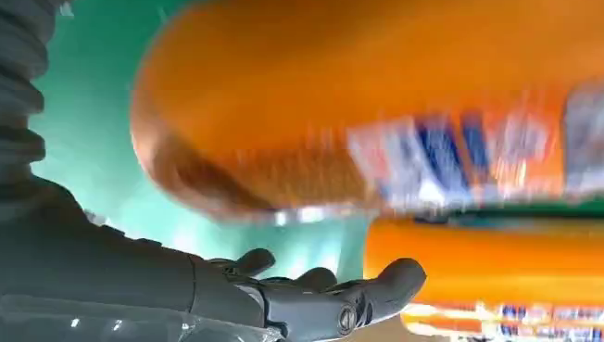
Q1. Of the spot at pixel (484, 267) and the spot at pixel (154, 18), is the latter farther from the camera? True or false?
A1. False

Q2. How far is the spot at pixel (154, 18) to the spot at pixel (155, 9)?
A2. 0.5 cm

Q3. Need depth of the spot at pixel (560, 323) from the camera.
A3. 26.8 cm

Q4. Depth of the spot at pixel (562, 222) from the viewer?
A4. 26.1 cm

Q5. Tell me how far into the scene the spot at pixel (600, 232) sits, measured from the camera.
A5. 24.3 cm

